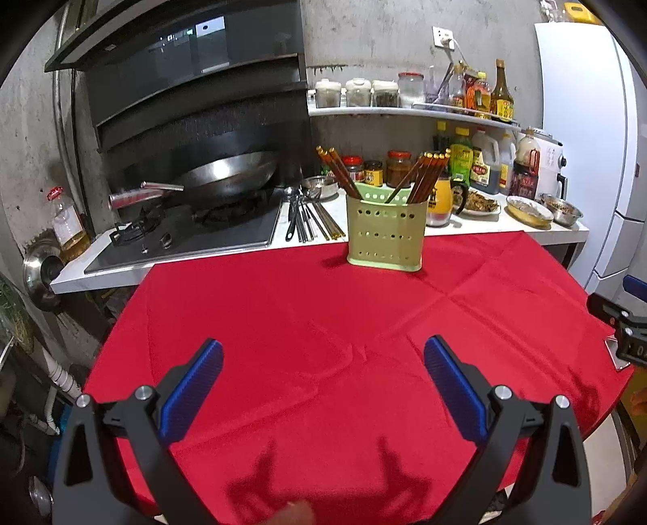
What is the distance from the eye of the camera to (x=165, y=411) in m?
0.057

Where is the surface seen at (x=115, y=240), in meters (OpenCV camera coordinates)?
(-0.730, -0.111, 0.649)

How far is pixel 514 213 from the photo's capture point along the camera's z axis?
59.2 cm

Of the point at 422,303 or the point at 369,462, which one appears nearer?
the point at 369,462

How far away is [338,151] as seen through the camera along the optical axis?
81.1cm

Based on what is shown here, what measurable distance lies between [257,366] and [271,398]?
53 mm

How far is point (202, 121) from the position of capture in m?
0.692

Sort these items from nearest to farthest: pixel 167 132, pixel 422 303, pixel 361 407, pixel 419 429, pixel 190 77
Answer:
1. pixel 419 429
2. pixel 361 407
3. pixel 422 303
4. pixel 190 77
5. pixel 167 132

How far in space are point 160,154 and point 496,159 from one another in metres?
1.286

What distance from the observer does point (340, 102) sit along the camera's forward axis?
2.164ft

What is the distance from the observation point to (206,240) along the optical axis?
0.587 meters

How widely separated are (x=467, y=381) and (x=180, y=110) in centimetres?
99.6

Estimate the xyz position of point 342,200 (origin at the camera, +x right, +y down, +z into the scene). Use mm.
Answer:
(62, -226, 757)

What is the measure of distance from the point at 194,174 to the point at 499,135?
3.753 ft

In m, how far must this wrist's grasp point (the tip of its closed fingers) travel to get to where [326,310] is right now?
0.243

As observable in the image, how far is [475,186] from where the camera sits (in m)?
0.807

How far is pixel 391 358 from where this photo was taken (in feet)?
0.961

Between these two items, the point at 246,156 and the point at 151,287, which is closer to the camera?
the point at 151,287

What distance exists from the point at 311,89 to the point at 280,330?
0.771 meters

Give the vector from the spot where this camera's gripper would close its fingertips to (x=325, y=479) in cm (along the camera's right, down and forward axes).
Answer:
(0.3, 16.7, 4.9)

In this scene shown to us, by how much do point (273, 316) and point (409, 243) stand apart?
25.3 cm

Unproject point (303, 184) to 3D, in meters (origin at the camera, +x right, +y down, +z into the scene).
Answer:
(-0.062, -0.277, 0.751)

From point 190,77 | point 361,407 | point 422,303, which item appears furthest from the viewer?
point 190,77

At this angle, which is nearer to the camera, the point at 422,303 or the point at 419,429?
the point at 419,429

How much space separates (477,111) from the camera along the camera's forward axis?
0.595 meters

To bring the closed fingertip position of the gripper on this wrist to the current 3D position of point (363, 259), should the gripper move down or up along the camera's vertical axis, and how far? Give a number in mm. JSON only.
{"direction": "up", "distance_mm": 59}

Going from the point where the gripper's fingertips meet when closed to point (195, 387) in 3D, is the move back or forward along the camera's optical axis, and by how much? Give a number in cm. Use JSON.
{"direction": "back", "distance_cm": 5.2}
